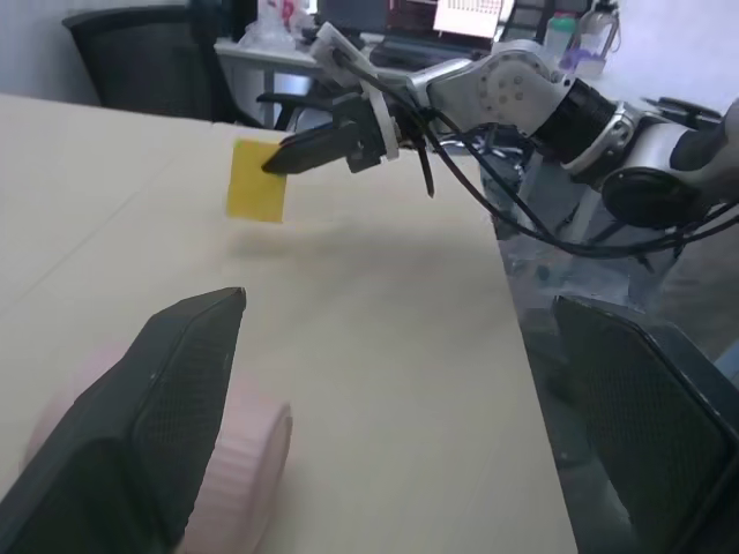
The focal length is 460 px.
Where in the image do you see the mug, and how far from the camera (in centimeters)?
(248, 458), 19.2 centimeters

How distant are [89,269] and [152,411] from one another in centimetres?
38.6

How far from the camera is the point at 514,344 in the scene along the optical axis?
36.3cm

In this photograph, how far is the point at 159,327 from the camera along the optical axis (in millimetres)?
74

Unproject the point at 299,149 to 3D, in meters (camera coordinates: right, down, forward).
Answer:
(-0.059, -0.110, 0.386)

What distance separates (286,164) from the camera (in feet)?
1.286

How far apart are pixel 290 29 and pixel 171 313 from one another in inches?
57.07

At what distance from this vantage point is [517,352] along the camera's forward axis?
0.356m

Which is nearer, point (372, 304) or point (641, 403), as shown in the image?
point (641, 403)

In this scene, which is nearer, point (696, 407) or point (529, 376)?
point (696, 407)

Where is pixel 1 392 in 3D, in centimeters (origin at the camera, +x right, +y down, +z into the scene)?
(-22.6, 7.0, 27.6)

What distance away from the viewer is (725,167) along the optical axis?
32.2cm

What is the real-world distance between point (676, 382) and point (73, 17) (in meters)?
1.179

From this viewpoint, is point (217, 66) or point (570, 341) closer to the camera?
point (570, 341)

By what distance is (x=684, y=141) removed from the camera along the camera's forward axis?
349 mm

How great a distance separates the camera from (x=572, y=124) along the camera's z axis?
0.373 meters

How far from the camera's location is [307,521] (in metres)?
0.228

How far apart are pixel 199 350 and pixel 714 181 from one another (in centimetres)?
39.0
